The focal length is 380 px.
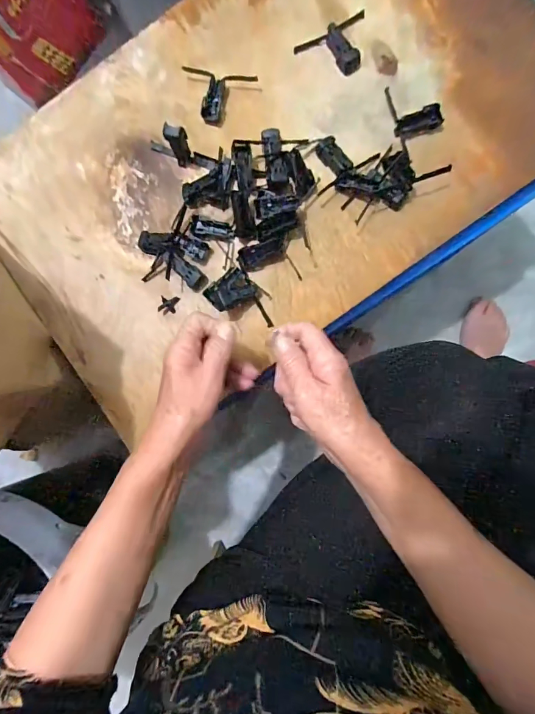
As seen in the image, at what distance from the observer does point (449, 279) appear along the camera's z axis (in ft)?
2.45

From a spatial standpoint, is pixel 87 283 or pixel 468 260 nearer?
pixel 87 283

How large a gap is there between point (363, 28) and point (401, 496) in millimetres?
488

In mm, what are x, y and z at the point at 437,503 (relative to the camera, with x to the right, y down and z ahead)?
(121, 105, 270)

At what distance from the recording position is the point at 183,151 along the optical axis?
1.392ft

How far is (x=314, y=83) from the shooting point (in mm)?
434

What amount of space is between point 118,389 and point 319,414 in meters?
0.25

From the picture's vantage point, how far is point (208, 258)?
0.43 m

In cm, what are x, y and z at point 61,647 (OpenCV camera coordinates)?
(-14.8, 20.9, 26.1)

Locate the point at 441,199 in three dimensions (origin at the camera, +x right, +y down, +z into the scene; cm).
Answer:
(18.9, -17.0, 42.5)

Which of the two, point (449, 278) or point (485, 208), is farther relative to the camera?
point (449, 278)

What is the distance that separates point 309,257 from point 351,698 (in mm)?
381

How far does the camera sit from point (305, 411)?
0.29 m

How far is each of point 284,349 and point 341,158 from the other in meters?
0.24

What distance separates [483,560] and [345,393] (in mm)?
149

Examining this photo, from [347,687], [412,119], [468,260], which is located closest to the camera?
[347,687]

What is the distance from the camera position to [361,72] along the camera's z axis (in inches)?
17.16

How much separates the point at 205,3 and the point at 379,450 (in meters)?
0.52

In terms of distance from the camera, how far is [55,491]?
1.956 ft

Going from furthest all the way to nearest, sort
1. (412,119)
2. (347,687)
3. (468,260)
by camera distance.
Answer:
(468,260)
(412,119)
(347,687)

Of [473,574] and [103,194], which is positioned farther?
[103,194]

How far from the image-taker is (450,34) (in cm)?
42.6

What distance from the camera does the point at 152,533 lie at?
0.30m
